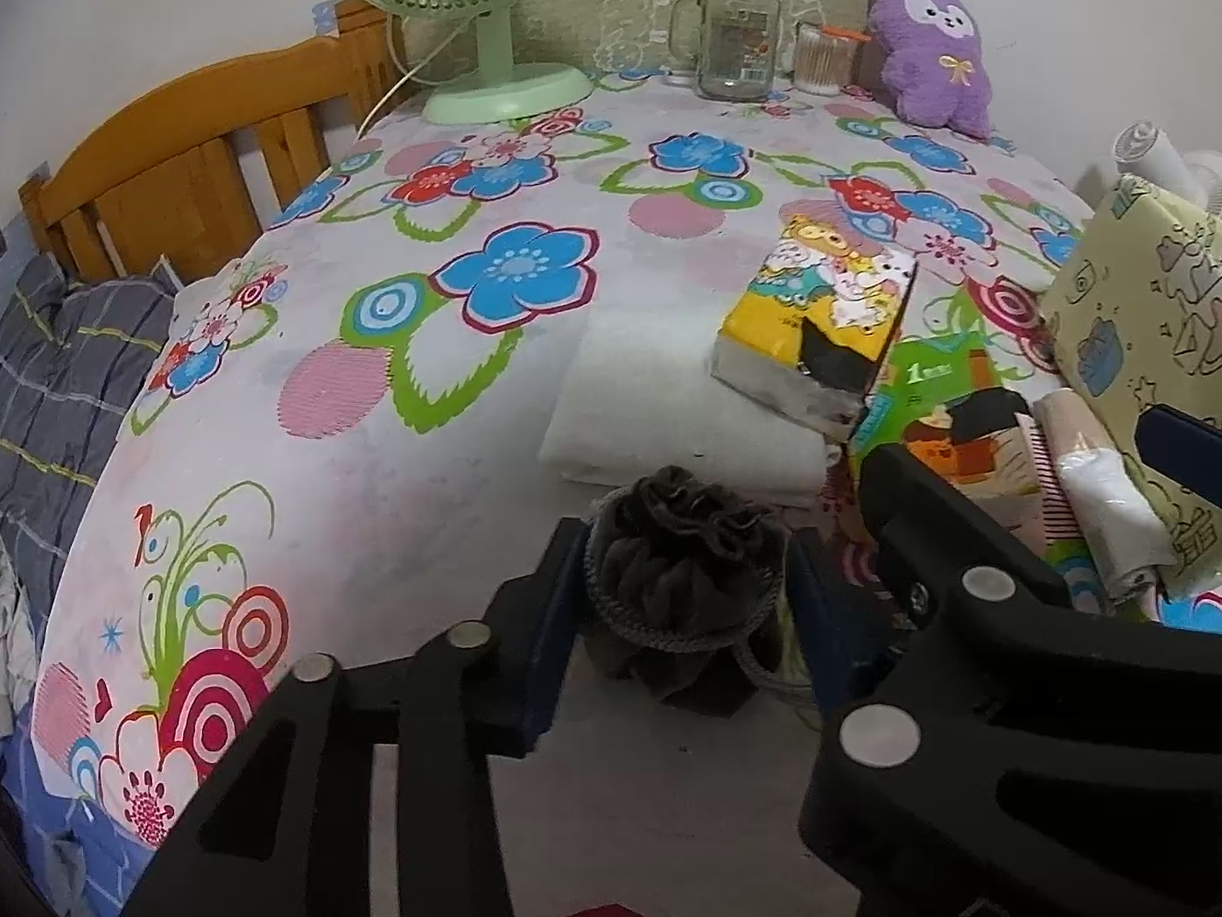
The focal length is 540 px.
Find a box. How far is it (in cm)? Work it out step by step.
Location: (807, 335)
Edge pixels: (744, 291), (885, 352)
Apparent size = √((885 - 744)² + (352 - 291)²) = 154 px
True size ≈ 4.7 cm
Depth = focal length × true size / apparent size = 540 × 4.7 / 154 = 16.5 cm
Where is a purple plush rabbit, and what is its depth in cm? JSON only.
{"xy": [933, 71], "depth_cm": 44.2}
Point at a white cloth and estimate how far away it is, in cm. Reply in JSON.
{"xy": [642, 403], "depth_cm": 16.5}
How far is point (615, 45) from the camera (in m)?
0.53
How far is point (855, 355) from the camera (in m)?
0.15
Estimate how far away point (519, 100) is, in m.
0.42
